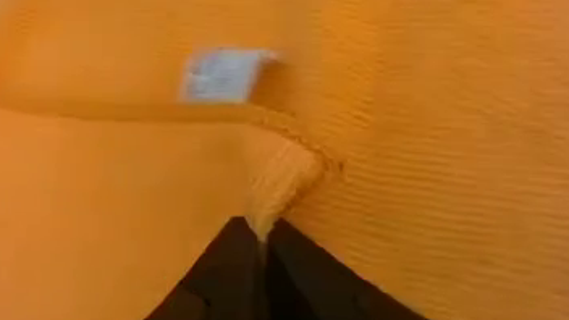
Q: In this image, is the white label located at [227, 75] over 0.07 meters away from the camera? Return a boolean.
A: True
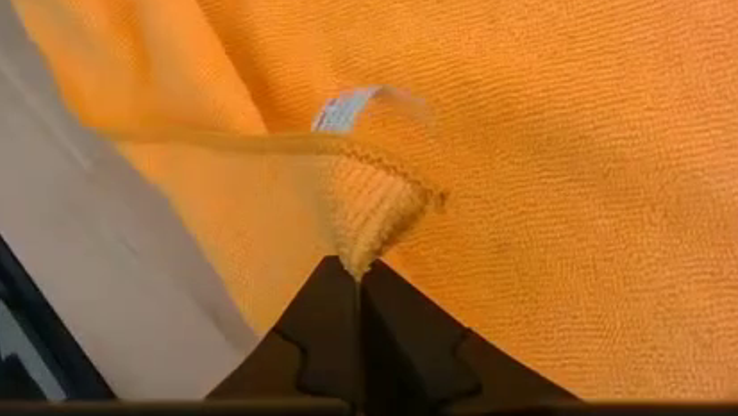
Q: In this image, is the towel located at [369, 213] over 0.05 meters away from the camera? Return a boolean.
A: True
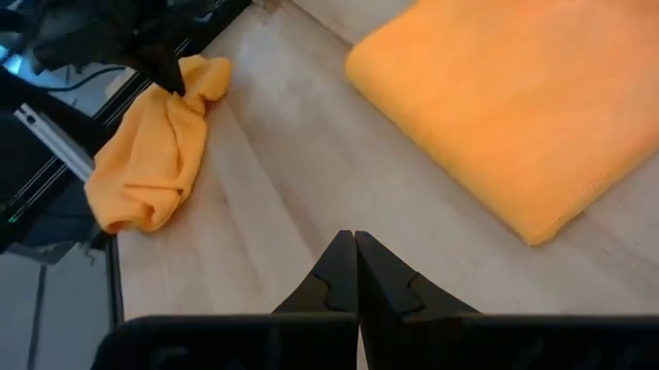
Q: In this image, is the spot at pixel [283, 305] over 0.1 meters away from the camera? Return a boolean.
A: False
